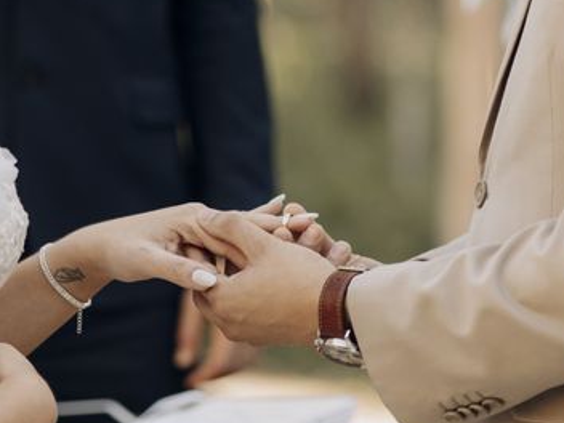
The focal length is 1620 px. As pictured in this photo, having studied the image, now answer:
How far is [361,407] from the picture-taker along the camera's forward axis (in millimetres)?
9884

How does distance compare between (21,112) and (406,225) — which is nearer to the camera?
(21,112)

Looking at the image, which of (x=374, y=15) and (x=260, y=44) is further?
(x=374, y=15)

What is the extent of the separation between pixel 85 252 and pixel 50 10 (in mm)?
1228

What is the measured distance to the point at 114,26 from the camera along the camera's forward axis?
341 centimetres

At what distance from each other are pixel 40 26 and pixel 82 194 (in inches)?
14.2

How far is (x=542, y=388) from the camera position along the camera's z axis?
1820 mm

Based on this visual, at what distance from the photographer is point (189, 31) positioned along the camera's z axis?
3.56 m

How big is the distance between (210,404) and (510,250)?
1195mm

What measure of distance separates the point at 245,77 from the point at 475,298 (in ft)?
5.93

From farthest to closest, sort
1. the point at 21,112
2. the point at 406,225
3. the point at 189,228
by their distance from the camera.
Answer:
the point at 406,225 > the point at 21,112 > the point at 189,228

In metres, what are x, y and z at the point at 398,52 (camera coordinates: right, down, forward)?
(1.14, -1.57, 15.94)

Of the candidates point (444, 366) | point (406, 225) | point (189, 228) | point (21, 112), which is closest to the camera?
point (444, 366)

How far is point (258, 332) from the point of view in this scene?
2.03 meters

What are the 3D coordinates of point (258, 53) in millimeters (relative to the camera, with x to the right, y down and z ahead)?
(-52, -352, 3615)

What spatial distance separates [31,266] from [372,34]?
13.8 m

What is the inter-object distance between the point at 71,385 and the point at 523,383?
169cm

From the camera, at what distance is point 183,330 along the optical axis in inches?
134

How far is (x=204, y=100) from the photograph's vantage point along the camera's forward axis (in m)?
3.53

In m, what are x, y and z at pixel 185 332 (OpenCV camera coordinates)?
(-0.20, 0.25, 3.39)

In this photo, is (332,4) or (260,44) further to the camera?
(332,4)

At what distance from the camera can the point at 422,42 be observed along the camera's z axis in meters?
15.8

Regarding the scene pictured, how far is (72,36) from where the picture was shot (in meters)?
3.39
